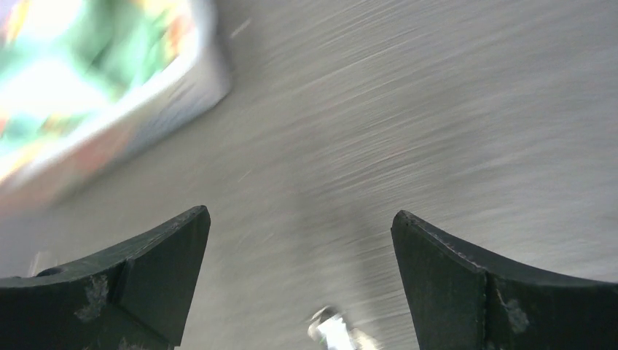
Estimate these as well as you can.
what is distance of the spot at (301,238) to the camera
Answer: Roughly 10.9 inches
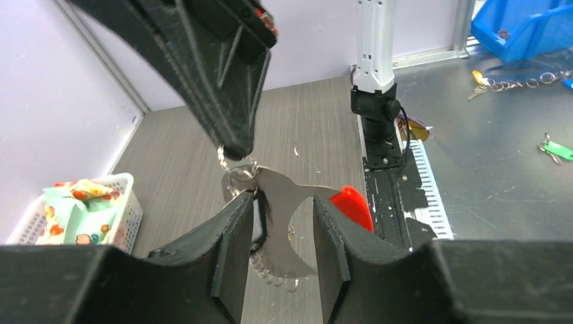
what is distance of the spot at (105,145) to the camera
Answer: Roughly 34.5 inches
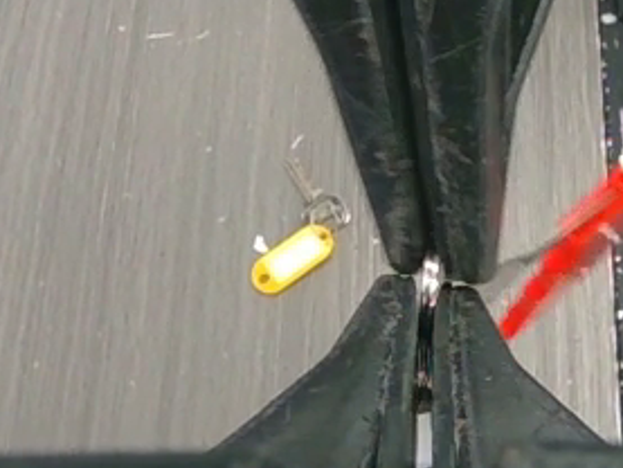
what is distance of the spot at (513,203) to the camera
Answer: Roughly 20.9 inches
